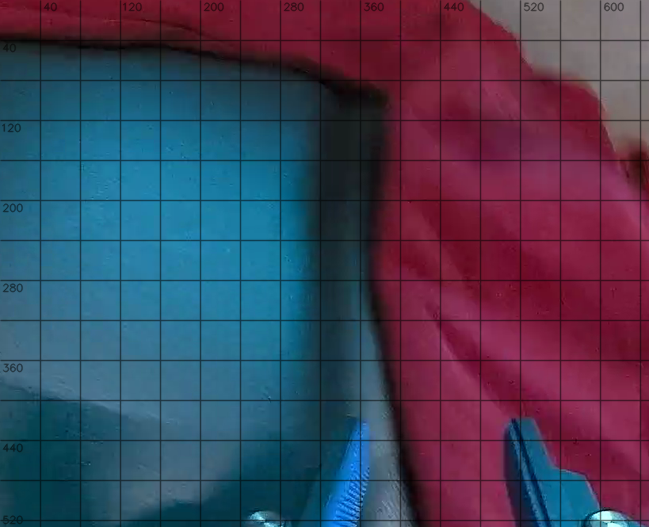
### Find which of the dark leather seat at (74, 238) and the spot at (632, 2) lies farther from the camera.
the spot at (632, 2)

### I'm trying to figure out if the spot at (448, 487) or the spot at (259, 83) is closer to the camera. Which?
the spot at (448, 487)

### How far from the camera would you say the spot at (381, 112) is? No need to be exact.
24cm

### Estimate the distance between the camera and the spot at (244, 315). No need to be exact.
15cm

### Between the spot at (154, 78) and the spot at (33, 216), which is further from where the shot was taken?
the spot at (154, 78)

